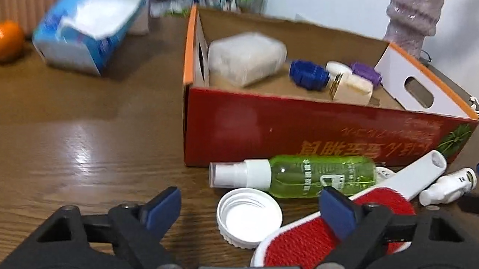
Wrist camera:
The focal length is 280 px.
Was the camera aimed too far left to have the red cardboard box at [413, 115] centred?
Yes.
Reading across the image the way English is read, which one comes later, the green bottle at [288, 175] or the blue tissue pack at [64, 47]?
The green bottle.
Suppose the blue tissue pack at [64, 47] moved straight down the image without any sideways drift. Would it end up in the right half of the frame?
No.
